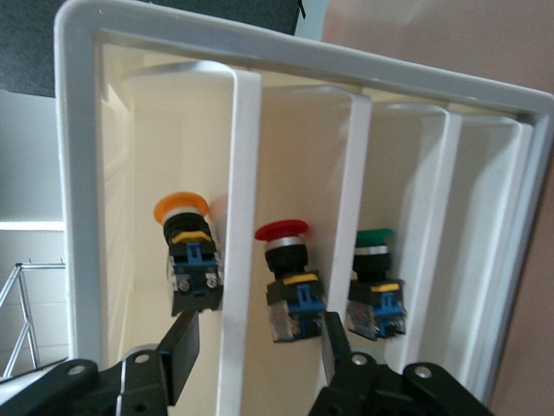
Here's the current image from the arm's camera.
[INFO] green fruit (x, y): green fruit not found
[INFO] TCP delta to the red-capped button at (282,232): right: 1.2 cm, then up: 4.2 cm, then forward: 6.6 cm
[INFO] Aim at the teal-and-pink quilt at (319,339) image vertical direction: no teal-and-pink quilt visible
